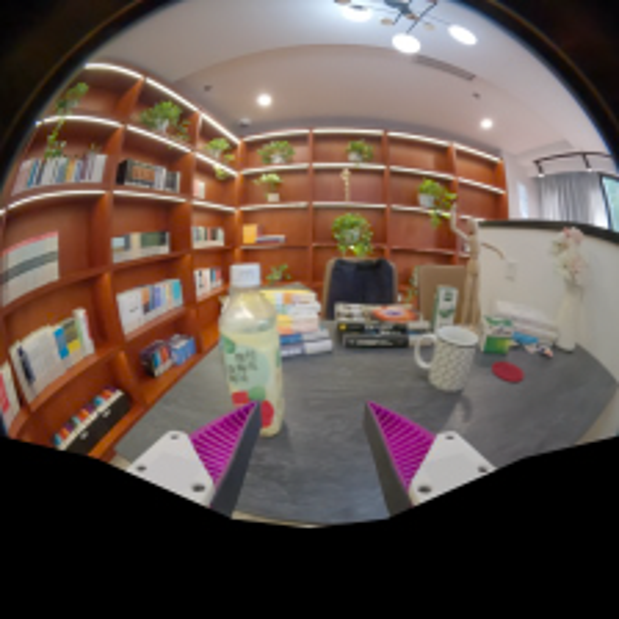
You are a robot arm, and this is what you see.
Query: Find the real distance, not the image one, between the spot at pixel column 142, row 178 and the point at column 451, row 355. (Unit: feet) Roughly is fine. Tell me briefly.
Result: 6 feet
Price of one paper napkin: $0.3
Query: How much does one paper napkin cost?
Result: One paper napkin costs $0.3.
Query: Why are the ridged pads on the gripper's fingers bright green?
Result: The ridged pads on the gripper's fingers are actually purple, not green.
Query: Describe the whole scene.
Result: A gripper with two fingers reaches over a dark table in a room lined with reddish-brown wooden shelves. A drink bottle, a patterned mug and stacks of books sit on the table, with a chair behind it. The lit shelves hold books and leafy green plants.
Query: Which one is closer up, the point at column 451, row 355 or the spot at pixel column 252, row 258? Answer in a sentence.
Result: The point at column 451, row 355 is the nearer one.
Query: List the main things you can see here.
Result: Bottle, mug, books, table, chair, shelves, plants, vase, wooden figure, gripper fingers
